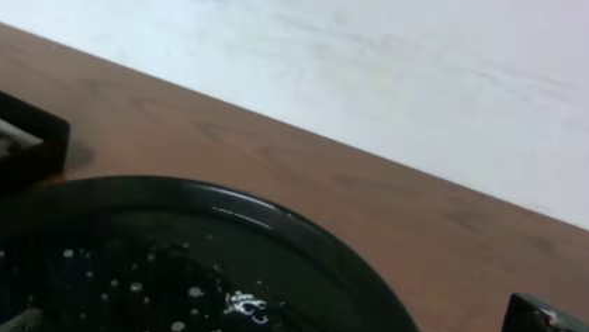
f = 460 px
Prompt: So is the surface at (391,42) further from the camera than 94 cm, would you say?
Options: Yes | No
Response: No

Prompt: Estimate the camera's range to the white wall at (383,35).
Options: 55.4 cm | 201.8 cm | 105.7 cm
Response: 55.4 cm

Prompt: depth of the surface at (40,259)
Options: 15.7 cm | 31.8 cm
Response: 31.8 cm

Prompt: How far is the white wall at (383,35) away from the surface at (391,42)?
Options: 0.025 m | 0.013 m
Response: 0.013 m

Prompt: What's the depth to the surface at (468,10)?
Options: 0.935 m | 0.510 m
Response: 0.510 m

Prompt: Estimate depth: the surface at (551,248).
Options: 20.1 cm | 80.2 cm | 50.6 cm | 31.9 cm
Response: 50.6 cm

